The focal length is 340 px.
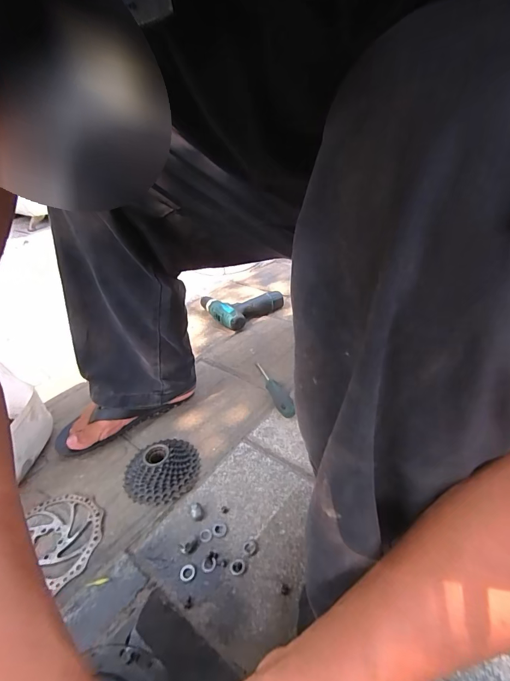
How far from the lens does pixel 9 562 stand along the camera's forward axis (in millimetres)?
180

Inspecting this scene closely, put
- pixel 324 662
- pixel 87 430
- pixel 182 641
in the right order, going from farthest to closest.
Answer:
pixel 87 430
pixel 182 641
pixel 324 662

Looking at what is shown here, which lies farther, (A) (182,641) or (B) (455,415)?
(A) (182,641)

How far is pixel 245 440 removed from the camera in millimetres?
618

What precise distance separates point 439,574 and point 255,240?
40.4 centimetres

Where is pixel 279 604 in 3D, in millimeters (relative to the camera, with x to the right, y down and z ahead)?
(29, 311, 406)

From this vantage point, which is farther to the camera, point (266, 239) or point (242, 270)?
point (242, 270)

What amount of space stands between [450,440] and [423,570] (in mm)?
82

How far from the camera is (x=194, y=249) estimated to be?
511mm

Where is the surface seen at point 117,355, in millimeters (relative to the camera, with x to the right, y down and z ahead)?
(-235, 26, 590)

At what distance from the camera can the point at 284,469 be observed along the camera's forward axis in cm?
56.1

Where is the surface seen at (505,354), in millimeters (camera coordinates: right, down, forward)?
(100, 6, 137)

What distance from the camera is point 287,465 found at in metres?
0.57

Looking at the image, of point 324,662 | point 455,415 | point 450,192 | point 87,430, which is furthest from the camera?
point 87,430

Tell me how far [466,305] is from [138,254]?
1.443 feet

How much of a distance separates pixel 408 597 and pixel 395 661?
0.109 feet

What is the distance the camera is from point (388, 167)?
129 millimetres

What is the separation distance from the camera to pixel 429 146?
4.59 inches

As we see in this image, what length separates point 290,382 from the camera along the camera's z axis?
2.402 feet

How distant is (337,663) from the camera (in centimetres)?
20.0

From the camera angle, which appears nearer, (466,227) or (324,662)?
(466,227)

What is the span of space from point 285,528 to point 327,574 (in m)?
0.25

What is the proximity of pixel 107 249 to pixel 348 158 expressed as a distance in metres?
0.43
